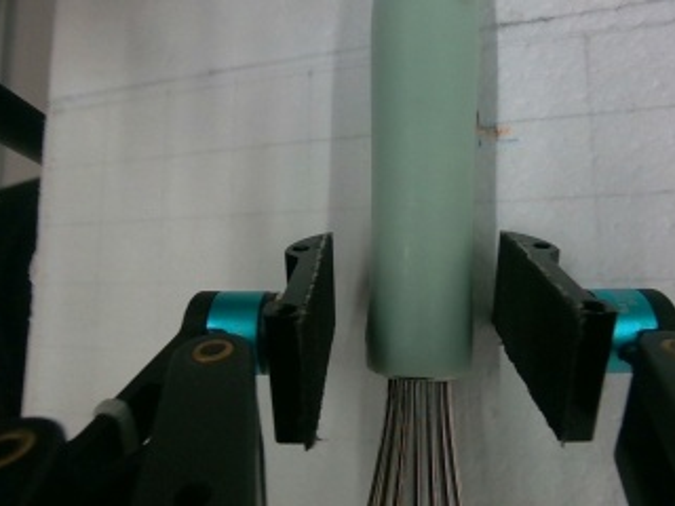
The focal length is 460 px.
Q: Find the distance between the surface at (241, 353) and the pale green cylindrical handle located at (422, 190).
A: 0.043 metres
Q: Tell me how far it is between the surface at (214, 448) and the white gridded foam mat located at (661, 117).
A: 0.113 metres
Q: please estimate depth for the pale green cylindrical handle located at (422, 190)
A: 0.084 metres
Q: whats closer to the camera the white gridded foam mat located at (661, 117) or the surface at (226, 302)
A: The surface at (226, 302)
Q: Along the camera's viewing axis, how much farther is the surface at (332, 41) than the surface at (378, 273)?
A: 0.041 metres
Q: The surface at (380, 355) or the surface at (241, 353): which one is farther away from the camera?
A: The surface at (380, 355)
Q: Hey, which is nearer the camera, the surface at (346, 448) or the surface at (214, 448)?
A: The surface at (214, 448)
